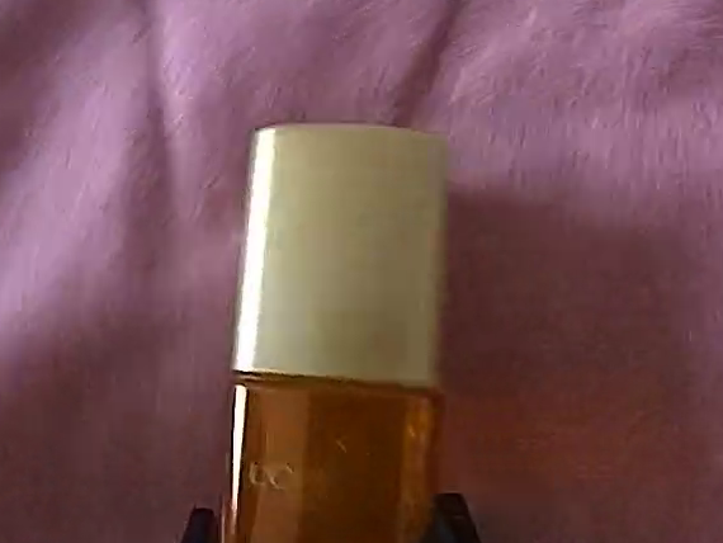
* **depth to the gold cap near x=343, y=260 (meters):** 0.104
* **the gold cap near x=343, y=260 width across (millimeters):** 27
